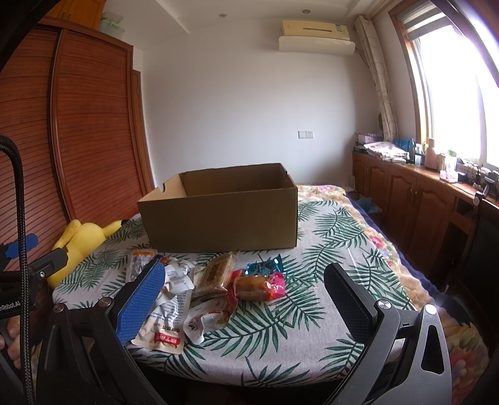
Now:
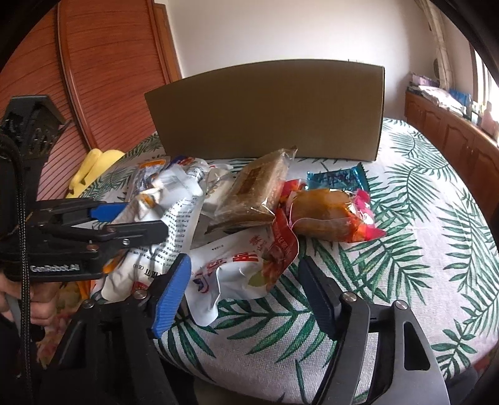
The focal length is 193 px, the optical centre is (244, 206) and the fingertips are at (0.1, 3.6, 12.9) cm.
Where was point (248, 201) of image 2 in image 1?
[213, 284]
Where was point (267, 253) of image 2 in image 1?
[224, 309]
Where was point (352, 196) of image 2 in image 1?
[269, 277]
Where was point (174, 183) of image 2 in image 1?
[176, 278]
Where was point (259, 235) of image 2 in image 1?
[220, 301]
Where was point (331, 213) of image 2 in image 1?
[255, 288]
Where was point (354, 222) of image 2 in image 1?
[268, 291]
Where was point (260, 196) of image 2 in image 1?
[219, 281]
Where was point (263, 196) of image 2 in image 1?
[221, 281]
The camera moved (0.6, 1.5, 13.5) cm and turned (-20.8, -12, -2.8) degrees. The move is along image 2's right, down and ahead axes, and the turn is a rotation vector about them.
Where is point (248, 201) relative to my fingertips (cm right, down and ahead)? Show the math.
Match in image 1: (213, 284)
Lens distortion: small
Without the rotation = (213, 284) rotated by (20.8, 12, 2.8) degrees = (253, 209)
Shift in y = 209 − 201 = 8 px, too small to triangulate
Depth ≈ 13.7 cm
Right of the camera = (x − centre x) × depth ÷ focal length = (248 − 244) × 13.7 ÷ 193 = 0.3 cm
Down from the camera = (y − centre y) × depth ÷ focal length = (201 − 206) × 13.7 ÷ 193 = -0.4 cm
From the fingertips = (right, down, depth) − fingertips = (0.3, -0.4, 13.7) − (0.1, 3.6, 12.9) = (0.2, -4.0, 0.8) cm
If I closed now, would that point be between the fingertips? no
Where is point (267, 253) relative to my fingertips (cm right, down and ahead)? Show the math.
Match in image 1: (224, 309)
Lens distortion: too large to triangulate
Depth ≈ 11.6 cm
Right of the camera = (x − centre x) × depth ÷ focal length = (267 − 244) × 11.6 ÷ 193 = 1.4 cm
Down from the camera = (y − centre y) × depth ÷ focal length = (253 − 206) × 11.6 ÷ 193 = 2.8 cm
From the fingertips = (right, down, depth) − fingertips = (1.4, 2.8, 11.6) − (0.1, 3.6, 12.9) = (1.3, -0.8, -1.3) cm
If I closed now, would that point be between the fingertips? maybe
